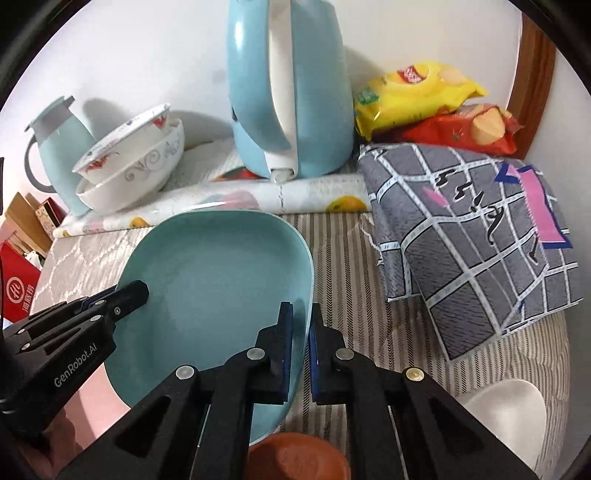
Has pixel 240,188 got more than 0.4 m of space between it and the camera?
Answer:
no
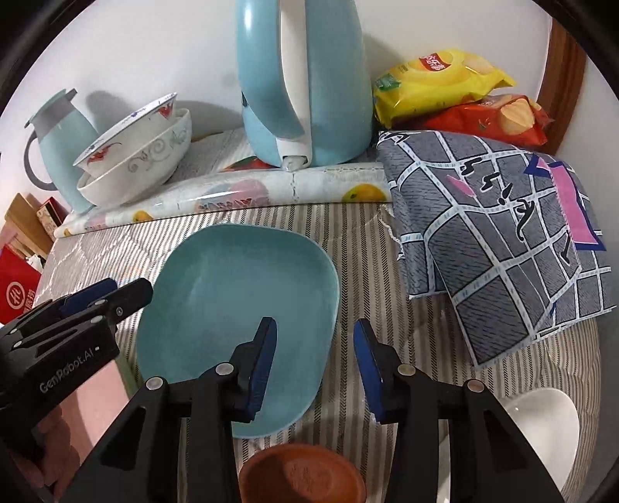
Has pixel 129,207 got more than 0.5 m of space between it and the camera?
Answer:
no
